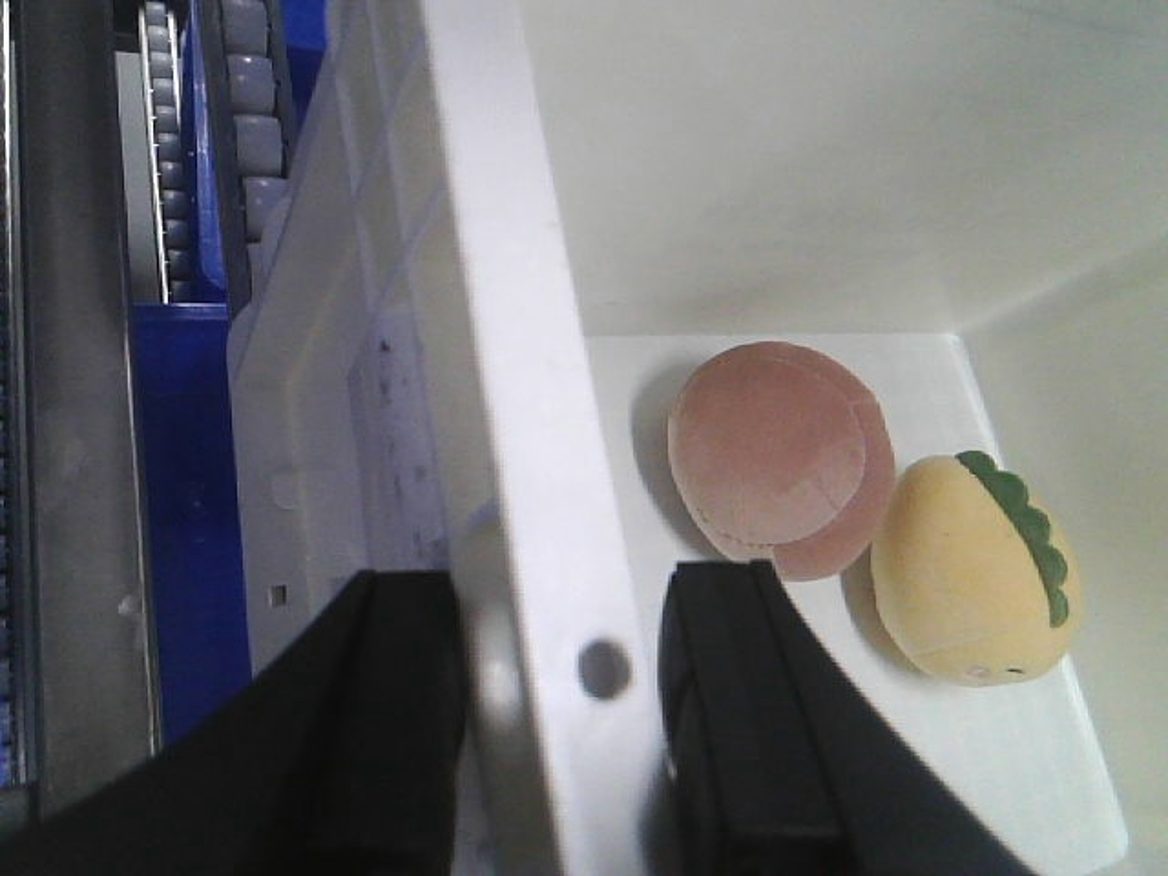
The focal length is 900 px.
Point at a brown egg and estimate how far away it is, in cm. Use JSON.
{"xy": [780, 451], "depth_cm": 33.0}
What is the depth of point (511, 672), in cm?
9.1
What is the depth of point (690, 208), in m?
0.29
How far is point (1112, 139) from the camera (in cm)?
31.1
